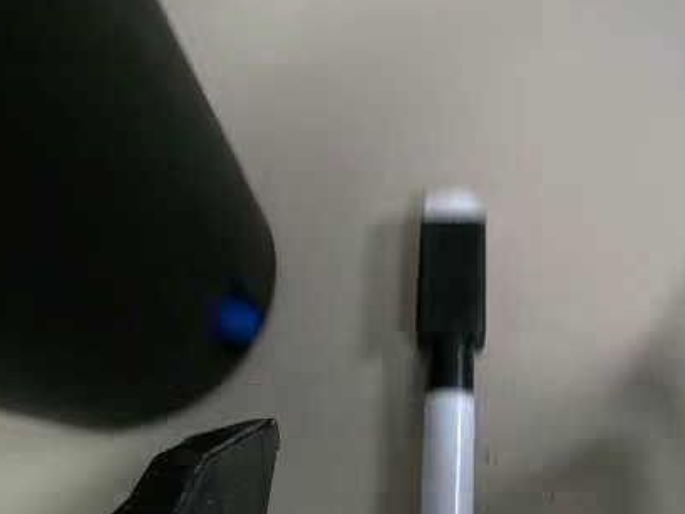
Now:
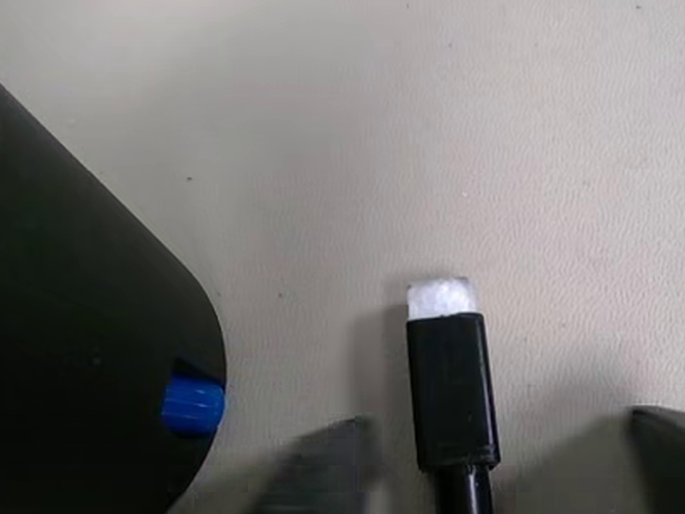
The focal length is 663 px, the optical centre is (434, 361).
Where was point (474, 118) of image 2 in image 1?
[501, 74]
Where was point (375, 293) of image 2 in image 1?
[402, 204]
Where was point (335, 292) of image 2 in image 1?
[367, 200]
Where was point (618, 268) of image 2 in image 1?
[611, 202]
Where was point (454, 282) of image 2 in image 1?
[470, 193]
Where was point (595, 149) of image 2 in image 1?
[600, 107]
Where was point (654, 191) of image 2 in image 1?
[647, 144]
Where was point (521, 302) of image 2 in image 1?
[525, 221]
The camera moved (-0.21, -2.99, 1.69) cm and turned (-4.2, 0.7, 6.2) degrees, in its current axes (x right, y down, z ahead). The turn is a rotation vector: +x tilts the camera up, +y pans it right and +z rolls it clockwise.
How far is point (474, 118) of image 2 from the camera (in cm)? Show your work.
In image 1: (501, 74)
Lens distortion: small
With the camera's turn undone = (501, 74) rotated by (4.2, -0.7, -6.2) degrees = (460, 9)
Parallax in y = 9 - 118 = -109 px
Pixels from centre = 9 - 361 = -352 px
Depth = (focal length × move down - pixels from centre × move ahead) / parallax = (663 × (-2.99) - (-352) × 1.69) / (-109) = (-1982.37 - (-594.88)) / (-109) = -1387.49 / (-109) = 12.7 cm
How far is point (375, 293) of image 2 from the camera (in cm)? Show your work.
In image 1: (402, 204)
Lens distortion: small
With the camera's turn undone = (402, 204) rotated by (4.2, -0.7, -6.2) degrees = (373, 157)
Parallax in y = 157 - 293 = -136 px
Pixels from centre = 157 - 361 = -204 px
Depth = (focal length × move down - pixels from centre × move ahead) / parallax = (663 × (-2.99) - (-204) × 1.69) / (-136) = (-1982.37 - (-344.76)) / (-136) = -1637.61 / (-136) = 12.0 cm
